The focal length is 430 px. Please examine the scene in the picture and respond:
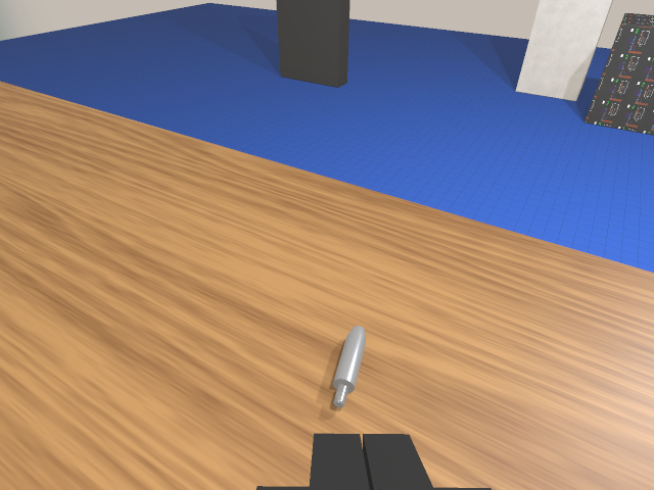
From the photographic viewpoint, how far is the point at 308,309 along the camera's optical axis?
0.866 feet

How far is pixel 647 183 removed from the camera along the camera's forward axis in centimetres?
177.9

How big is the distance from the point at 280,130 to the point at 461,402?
6.963 ft

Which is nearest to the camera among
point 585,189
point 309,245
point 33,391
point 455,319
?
point 33,391

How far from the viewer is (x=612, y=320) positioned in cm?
25.9

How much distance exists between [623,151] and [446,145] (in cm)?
82.7

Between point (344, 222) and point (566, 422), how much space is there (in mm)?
198

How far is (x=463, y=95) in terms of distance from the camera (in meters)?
2.661

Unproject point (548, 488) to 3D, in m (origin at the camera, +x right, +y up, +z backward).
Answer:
(0.094, -0.103, -0.182)

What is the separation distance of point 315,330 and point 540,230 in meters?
1.465

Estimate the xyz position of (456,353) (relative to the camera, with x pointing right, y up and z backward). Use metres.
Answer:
(0.072, -0.060, -0.238)

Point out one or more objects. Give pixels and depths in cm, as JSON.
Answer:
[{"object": "plug", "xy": [348, 364], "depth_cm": 21.8}]

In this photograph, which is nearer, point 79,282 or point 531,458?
point 531,458

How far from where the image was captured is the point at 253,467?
0.617 ft

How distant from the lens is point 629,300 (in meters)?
0.272

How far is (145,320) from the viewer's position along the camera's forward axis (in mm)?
256

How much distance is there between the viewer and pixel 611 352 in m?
0.239

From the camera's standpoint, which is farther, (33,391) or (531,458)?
(33,391)
